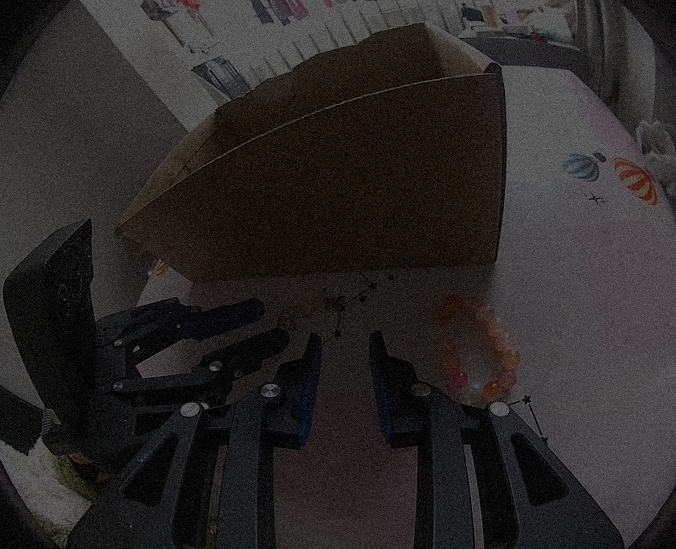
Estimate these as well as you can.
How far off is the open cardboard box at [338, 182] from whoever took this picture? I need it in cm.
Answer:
10.4cm or so.
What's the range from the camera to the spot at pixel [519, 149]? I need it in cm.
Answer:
Around 17.2cm.
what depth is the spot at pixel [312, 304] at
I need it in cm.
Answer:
Around 17.9cm.
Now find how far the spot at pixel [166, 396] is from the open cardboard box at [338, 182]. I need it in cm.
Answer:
About 13.0cm apart.
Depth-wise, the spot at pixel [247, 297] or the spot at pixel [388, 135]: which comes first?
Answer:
The spot at pixel [388, 135] is closer.
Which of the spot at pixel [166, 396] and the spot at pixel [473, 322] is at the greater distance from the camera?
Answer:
The spot at pixel [473, 322] is further away.
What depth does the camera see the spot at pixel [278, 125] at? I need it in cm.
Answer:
The camera is 28.8cm from the spot at pixel [278, 125].
